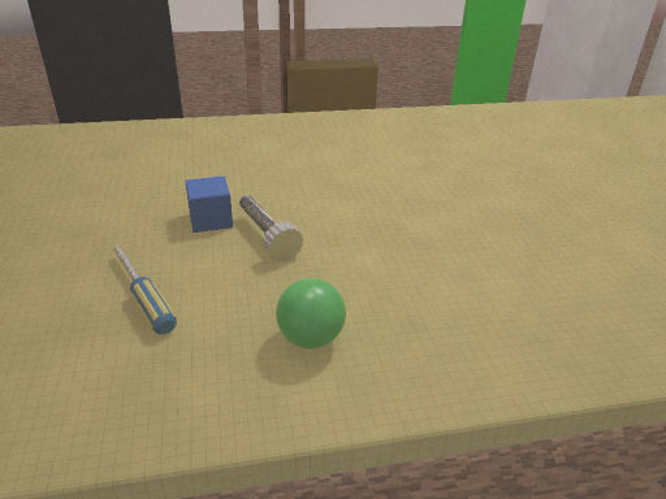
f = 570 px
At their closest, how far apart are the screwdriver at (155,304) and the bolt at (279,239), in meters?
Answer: 0.107
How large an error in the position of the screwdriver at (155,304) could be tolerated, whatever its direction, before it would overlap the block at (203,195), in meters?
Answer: 0.075
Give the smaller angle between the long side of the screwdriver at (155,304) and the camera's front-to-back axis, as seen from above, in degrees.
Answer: 35
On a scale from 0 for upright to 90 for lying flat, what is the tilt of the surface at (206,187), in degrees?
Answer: 90
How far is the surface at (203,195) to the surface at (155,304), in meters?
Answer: 0.149
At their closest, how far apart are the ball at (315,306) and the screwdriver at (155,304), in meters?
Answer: 0.086
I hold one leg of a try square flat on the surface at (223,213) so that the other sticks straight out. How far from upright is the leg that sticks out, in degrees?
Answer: 90
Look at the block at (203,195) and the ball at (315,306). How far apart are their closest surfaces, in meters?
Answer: 0.161
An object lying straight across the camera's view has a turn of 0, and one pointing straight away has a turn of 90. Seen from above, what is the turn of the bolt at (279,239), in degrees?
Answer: 59
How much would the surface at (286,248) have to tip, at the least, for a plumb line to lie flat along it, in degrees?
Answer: 0
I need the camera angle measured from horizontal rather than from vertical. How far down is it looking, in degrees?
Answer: 35
